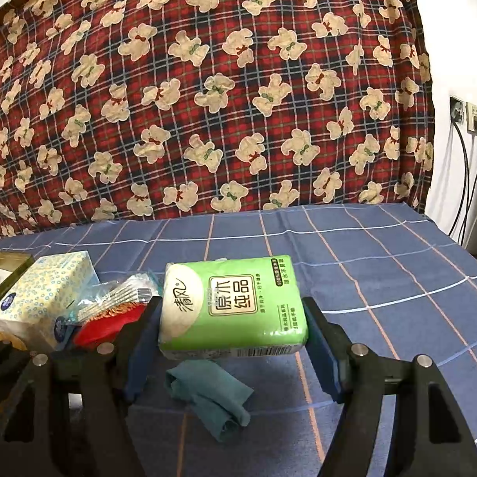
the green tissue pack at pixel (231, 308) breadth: 6.4 centimeters
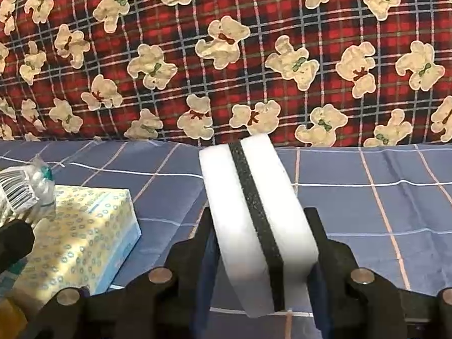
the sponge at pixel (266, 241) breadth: 2.7 centimeters
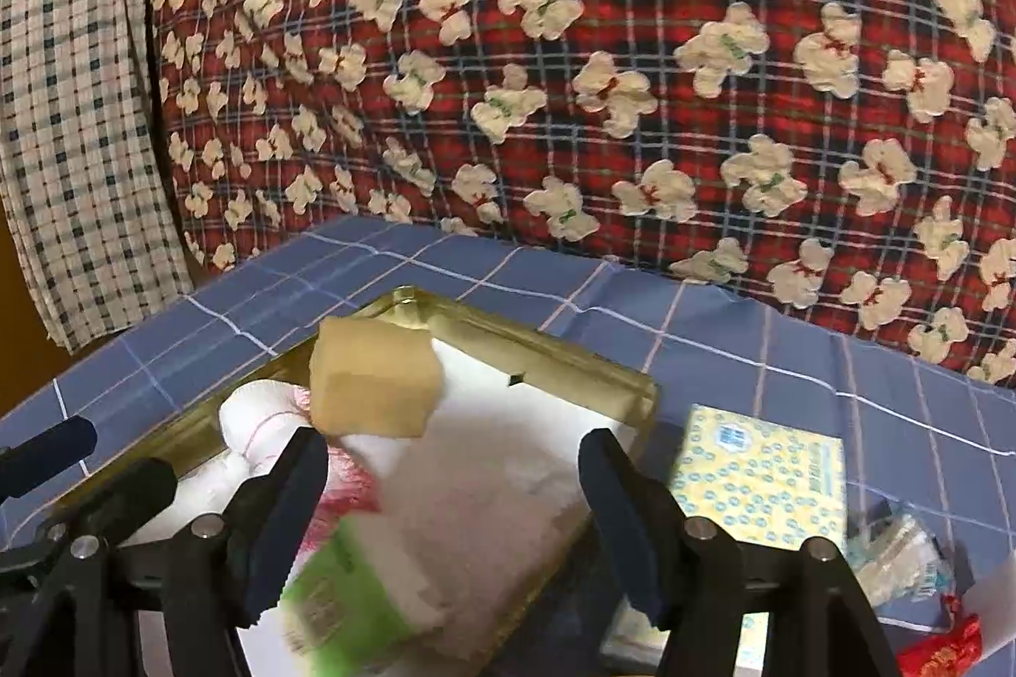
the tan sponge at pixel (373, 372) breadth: 6.7 centimeters
